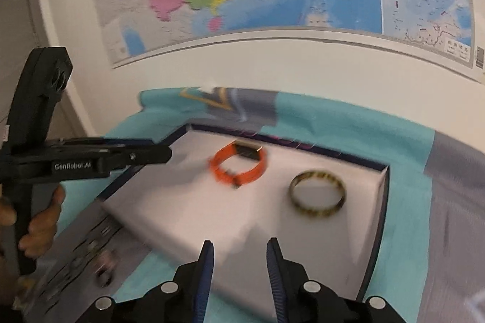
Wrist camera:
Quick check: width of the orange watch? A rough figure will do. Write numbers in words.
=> sixty-eight millimetres
